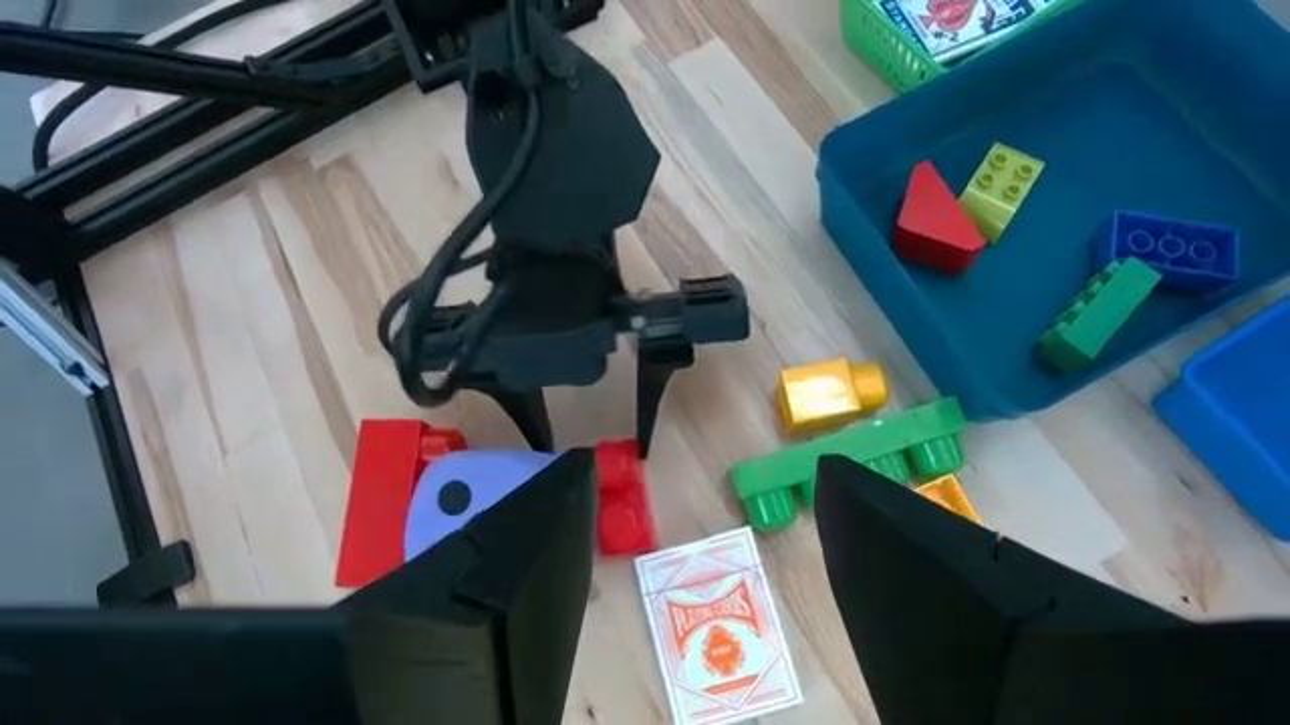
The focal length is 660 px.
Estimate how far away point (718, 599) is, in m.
0.344
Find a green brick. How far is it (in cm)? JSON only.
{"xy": [857, 438], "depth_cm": 35.1}
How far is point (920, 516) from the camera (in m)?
0.079
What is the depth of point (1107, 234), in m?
0.379
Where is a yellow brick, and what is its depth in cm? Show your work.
Position in the image: (827, 391)
Endpoints: (777, 406), (890, 383)
Size in pixels = sqrt((890 - 777)^2 + (406 - 383)^2) = 115 px
Physical size ≈ 6.3 cm
Depth = focal length * physical size / size in pixels = 660 * 6.3 / 115 = 36.2 cm
